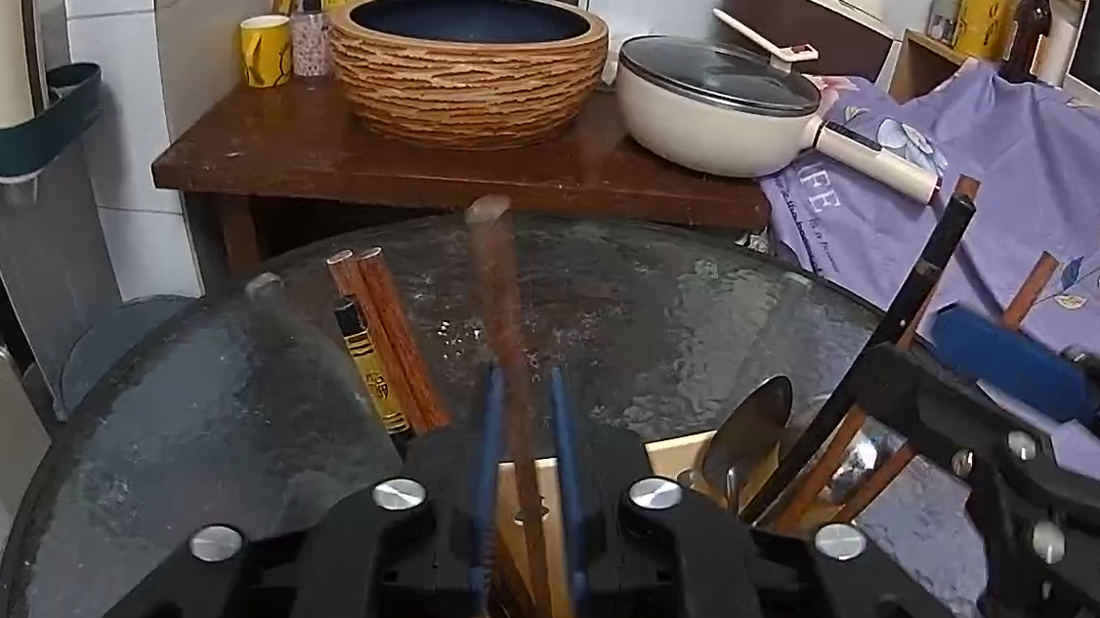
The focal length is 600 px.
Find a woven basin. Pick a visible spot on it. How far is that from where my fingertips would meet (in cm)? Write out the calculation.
Where the fingertips would meet: at (528, 381), depth ≈ 13.1 cm
Woven basin: at (435, 68), depth ≈ 65.1 cm
Forward = object depth − fingertip depth = 65.1 − 13.1 = 52.0 cm
Right of the fingertips ≈ -10.5 cm
Down from the fingertips ≈ -21.0 cm
Distance = √(forward² + right² + down²) = √(52.0² + (-10.5)² + (-21.0)²) = 57.1 cm
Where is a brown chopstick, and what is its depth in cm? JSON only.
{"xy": [1010, 315], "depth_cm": 13.9}
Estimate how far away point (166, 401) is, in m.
0.362
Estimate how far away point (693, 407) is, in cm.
42.2
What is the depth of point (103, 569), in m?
0.241
